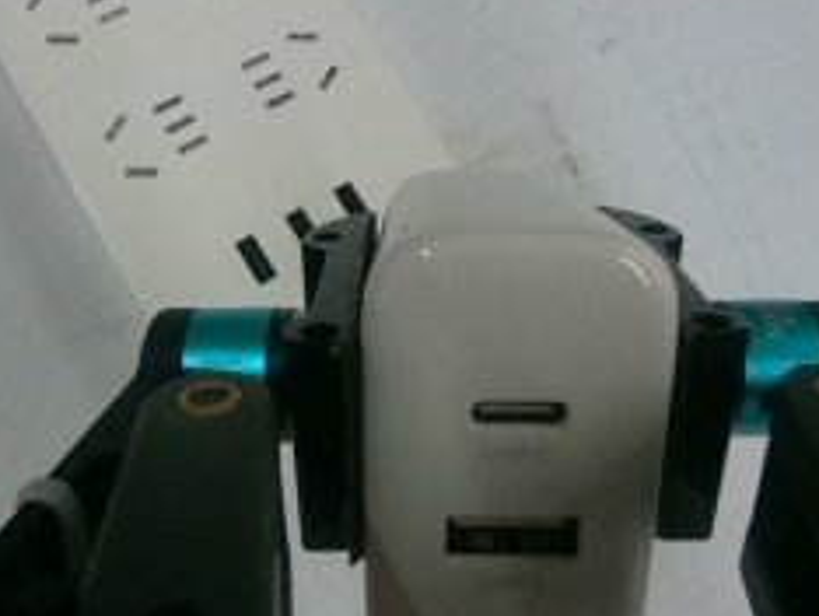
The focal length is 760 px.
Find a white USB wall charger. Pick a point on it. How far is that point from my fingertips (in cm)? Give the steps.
Where the fingertips would meet: at (482, 362), depth ≈ 11.2 cm
White USB wall charger: at (509, 439), depth ≈ 8.6 cm
Ahead = object depth - fingertip depth = 8.6 - 11.2 = -2.6 cm
Right of the fingertips ≈ 0.1 cm
Down from the fingertips ≈ 0.7 cm
Total distance = sqrt(ahead^2 + right^2 + down^2) = sqrt((-2.6)^2 + 0.1^2 + 0.7^2) = 2.7 cm
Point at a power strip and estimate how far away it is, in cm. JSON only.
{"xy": [169, 92], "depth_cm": 19.5}
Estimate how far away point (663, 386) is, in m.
0.09
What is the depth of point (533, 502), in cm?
8.8
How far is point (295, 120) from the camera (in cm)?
19.7
